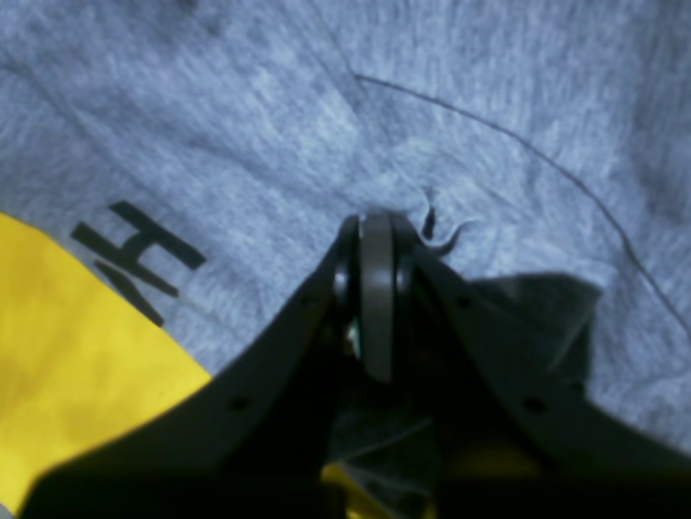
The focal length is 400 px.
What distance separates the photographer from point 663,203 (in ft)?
0.343

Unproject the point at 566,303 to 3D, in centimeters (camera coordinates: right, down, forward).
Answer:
(5.9, 1.2, 10.0)

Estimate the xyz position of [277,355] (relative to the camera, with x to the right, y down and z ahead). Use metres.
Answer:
(-0.012, 0.017, 0.071)

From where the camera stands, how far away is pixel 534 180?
11.1 cm

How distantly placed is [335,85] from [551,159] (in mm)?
70

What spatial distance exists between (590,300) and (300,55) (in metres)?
0.113

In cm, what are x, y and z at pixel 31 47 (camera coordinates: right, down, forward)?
(-11.1, -7.5, 15.0)

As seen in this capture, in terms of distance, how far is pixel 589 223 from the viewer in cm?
10.7

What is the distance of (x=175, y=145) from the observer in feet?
0.471

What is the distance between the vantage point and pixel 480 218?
10.9cm

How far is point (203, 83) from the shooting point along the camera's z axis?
0.136 meters

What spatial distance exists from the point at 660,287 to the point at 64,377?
0.665 ft

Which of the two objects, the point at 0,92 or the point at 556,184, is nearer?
the point at 556,184

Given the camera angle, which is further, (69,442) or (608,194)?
(69,442)

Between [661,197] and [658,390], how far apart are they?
0.054 meters

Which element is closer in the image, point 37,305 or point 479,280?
point 479,280

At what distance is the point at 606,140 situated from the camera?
0.108 metres

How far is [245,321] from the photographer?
139 mm

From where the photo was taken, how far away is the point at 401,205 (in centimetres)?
11.5

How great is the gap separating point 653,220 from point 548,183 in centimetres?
3.1

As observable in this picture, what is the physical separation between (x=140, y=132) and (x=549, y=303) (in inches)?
5.74
